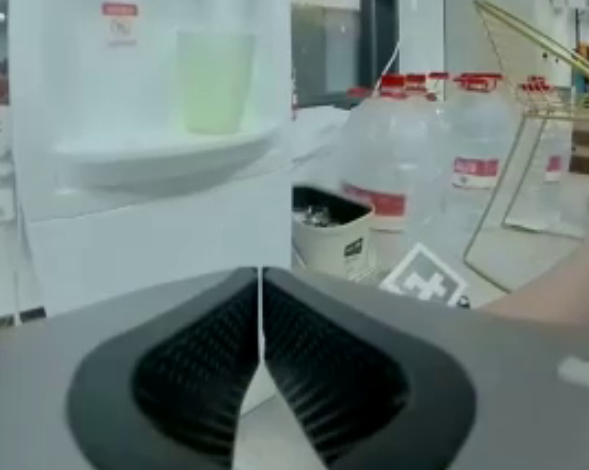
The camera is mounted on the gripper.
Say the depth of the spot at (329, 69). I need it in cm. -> 139.6 cm
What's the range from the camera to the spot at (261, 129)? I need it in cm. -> 33.9 cm
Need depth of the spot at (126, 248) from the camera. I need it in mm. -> 297 mm
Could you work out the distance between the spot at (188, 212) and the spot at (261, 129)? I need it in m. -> 0.116 m
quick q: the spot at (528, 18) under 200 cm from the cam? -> yes
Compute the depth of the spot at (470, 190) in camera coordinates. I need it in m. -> 1.068 m
